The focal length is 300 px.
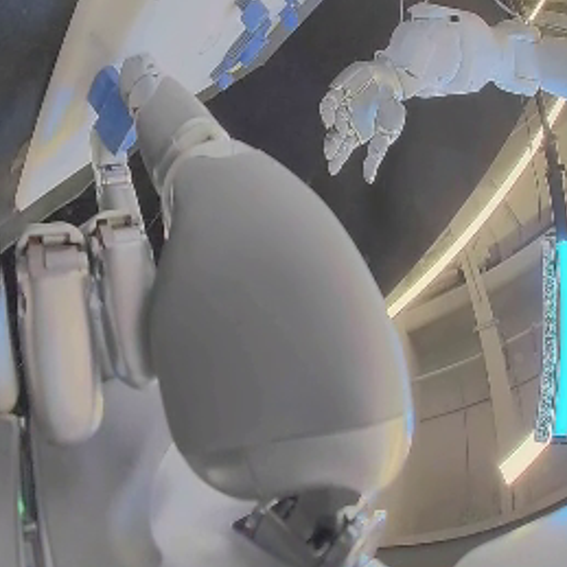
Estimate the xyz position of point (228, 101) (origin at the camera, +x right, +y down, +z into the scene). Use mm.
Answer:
(-180, -527, 977)

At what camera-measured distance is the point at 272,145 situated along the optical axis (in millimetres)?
1083

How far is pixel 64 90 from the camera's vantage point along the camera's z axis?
0.264 feet

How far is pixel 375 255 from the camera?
1.430m

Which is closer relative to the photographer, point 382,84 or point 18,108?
point 18,108

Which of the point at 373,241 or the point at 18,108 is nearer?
the point at 18,108

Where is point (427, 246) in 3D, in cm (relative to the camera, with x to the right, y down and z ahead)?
(74.4, -11.6, 148.1)

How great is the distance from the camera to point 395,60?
35.1cm

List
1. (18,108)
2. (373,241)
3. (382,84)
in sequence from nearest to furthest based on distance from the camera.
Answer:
(18,108) < (382,84) < (373,241)

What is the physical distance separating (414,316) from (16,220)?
11.111ft

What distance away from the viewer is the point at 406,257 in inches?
58.17

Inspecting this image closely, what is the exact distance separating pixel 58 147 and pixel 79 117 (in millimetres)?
22

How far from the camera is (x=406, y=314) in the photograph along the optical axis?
317.6 centimetres

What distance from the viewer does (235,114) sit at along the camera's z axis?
100.8cm

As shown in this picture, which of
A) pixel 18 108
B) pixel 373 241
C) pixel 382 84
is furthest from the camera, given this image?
pixel 373 241

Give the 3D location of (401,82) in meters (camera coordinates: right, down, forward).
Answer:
(0.173, -0.200, 0.356)

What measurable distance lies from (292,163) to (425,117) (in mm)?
658

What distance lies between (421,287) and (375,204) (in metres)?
1.591

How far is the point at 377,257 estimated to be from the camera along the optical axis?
1439 mm

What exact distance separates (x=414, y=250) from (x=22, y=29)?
1.609m

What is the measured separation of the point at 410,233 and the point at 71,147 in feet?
4.923

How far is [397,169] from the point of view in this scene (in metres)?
1.283
